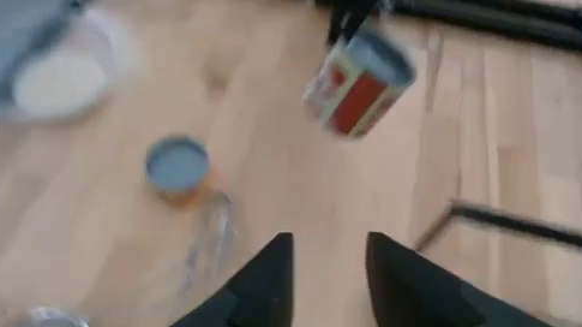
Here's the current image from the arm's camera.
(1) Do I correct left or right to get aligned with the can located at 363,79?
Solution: right
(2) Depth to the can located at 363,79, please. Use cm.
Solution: about 25.4 cm
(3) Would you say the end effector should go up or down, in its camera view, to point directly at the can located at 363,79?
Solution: up
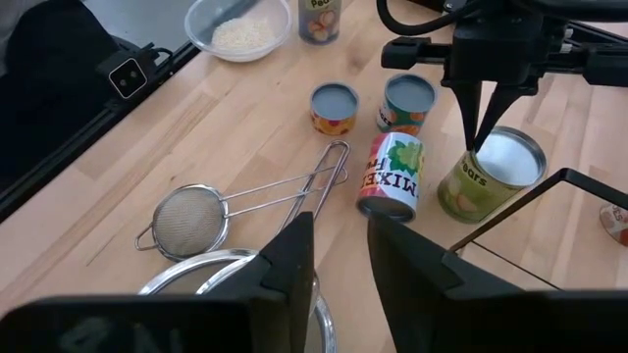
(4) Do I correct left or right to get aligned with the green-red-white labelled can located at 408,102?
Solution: right
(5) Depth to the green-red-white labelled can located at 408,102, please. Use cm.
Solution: about 38.4 cm
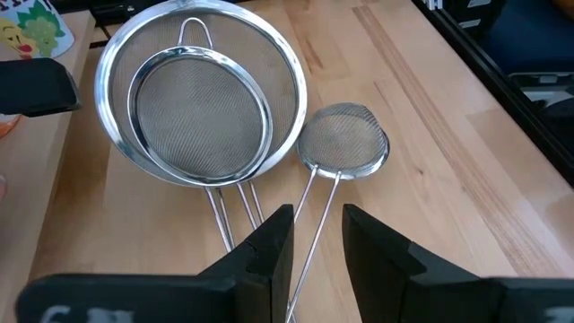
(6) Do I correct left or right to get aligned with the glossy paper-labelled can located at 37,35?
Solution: left
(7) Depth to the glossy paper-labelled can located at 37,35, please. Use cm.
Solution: about 29.7 cm
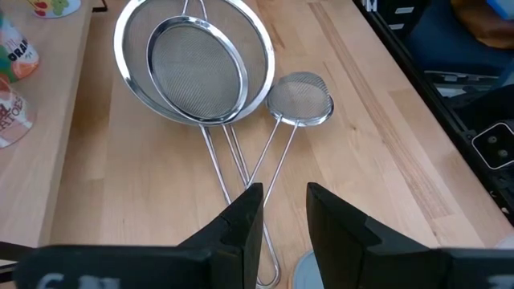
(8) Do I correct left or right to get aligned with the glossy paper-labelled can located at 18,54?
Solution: left
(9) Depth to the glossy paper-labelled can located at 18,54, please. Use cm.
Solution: about 26.8 cm
